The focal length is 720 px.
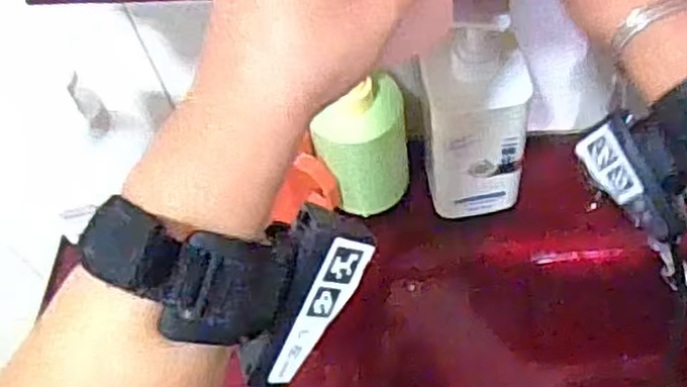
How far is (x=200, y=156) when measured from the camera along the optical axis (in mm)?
255

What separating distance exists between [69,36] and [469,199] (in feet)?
2.521

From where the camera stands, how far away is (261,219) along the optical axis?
0.266 meters

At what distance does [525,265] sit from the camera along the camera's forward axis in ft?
2.249

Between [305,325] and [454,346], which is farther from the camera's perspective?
[454,346]

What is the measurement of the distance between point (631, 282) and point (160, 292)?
529 millimetres

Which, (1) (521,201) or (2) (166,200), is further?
(1) (521,201)

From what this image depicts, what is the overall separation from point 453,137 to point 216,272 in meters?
0.334

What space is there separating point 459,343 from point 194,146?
0.491 meters

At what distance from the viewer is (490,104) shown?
0.535 m

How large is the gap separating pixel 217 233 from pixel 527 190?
1.566ft

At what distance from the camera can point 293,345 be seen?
0.299 meters

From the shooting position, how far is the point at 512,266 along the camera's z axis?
688mm

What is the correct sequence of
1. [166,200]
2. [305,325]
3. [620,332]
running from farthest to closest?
[620,332] → [305,325] → [166,200]

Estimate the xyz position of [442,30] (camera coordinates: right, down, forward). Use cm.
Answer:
(4.9, -8.2, 35.5)

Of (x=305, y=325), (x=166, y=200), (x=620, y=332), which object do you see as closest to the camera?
(x=166, y=200)

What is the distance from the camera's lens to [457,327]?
0.694 m

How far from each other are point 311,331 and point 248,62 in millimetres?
111

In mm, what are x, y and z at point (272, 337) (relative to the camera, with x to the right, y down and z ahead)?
(-26, 55, 296)

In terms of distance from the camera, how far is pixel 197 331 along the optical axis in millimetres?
257

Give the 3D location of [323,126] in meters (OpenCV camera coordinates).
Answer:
(-0.014, -0.053, 0.581)

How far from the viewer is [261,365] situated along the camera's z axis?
29.9 centimetres
